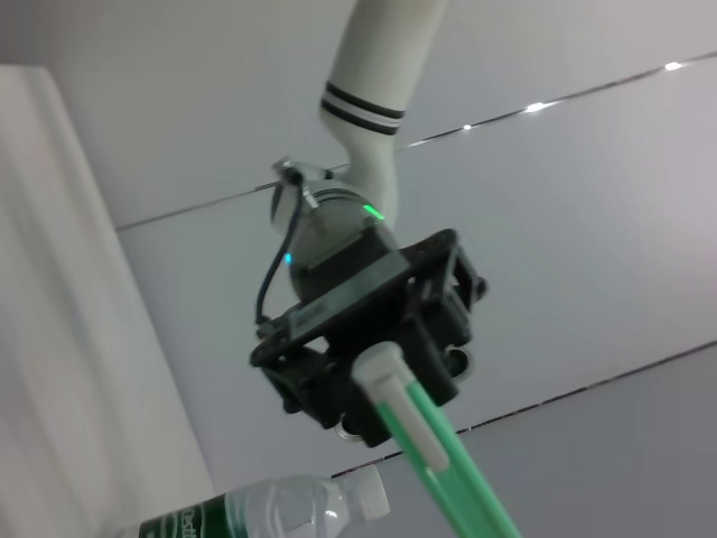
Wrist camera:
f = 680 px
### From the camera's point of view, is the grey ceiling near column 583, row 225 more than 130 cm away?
No.

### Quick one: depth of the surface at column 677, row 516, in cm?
72.5

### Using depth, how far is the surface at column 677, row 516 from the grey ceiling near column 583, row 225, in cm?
38.1

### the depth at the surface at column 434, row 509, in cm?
83.0

